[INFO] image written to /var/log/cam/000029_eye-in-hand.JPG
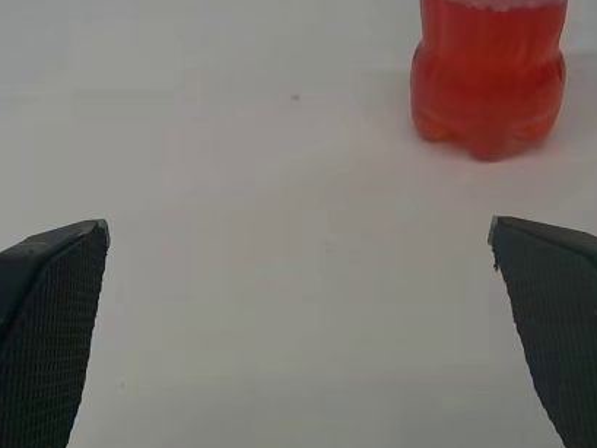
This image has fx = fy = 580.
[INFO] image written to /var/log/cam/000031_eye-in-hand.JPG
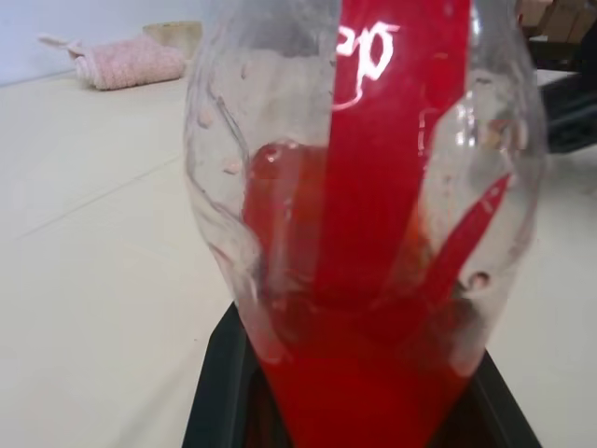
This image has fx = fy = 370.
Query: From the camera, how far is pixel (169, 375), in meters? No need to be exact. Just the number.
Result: 0.14
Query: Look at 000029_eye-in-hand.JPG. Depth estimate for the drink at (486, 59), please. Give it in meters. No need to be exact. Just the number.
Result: 0.21
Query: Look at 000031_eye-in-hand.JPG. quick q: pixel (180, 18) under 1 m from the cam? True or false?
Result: True.
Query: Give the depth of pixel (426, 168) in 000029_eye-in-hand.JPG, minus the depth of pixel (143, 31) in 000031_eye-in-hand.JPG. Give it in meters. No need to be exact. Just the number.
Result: -0.38
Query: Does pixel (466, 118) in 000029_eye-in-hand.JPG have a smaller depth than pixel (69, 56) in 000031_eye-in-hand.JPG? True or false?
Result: True.
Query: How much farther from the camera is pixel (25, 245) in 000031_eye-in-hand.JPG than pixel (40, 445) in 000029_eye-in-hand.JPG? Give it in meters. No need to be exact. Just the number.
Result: 0.14
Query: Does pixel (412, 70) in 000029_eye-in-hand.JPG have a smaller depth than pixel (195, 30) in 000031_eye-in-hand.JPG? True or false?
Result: True.
